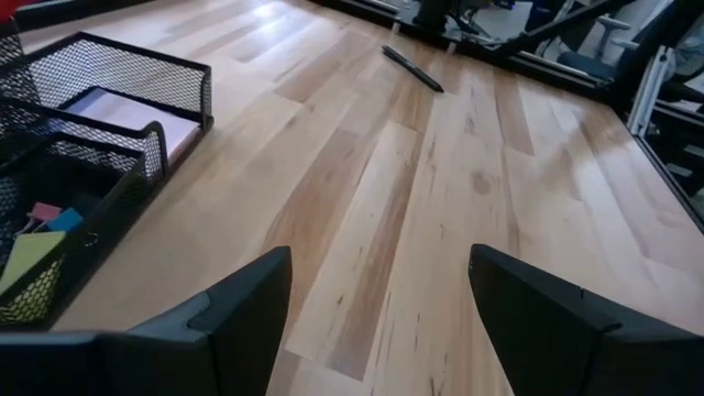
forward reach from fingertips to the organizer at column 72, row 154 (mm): 129
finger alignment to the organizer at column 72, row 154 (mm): left: 194 and up: 6
